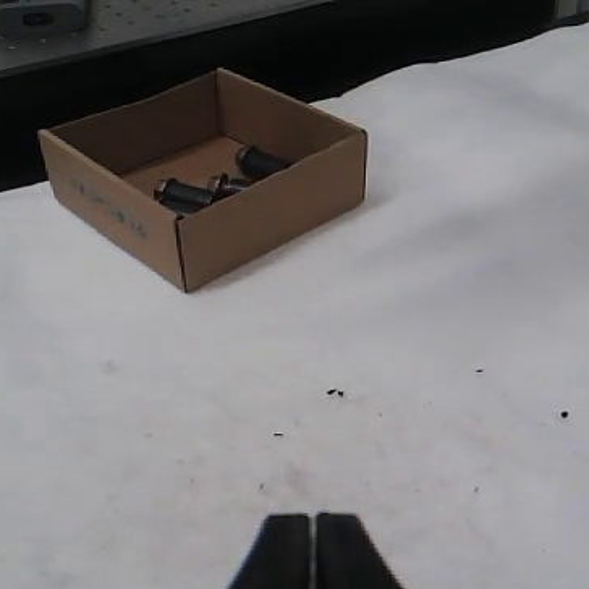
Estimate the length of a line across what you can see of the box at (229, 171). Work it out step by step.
Real size ≈ 17.9 cm
Opposite edges: (86, 221), (356, 128)
Size in pixels = √((356 − 86)² + (221 − 128)²) = 286 px
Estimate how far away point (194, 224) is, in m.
0.435
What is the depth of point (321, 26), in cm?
68.3
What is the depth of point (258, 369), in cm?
40.1
